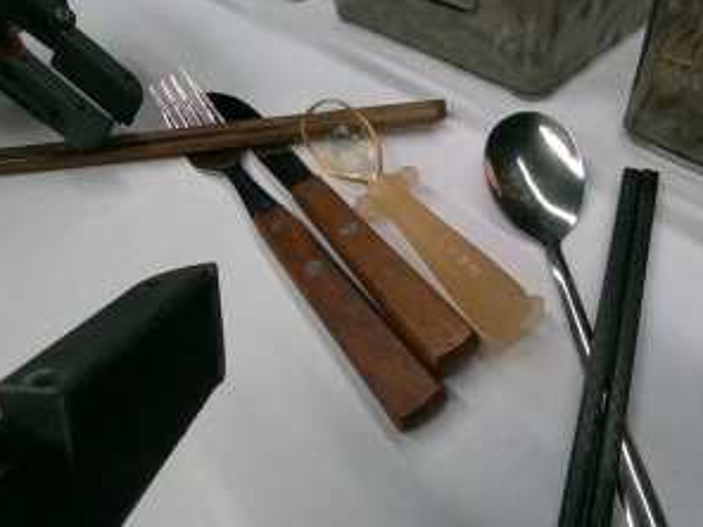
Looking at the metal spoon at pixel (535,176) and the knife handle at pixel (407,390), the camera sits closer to the knife handle.
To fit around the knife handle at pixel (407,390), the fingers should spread 14mm.
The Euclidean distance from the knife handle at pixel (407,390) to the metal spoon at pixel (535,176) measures 91mm.
